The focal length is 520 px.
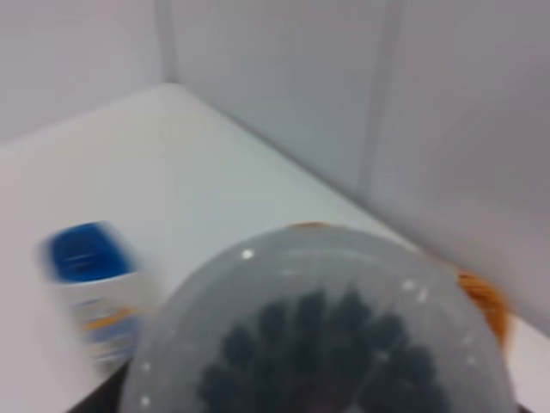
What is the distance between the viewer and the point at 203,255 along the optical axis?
583 mm
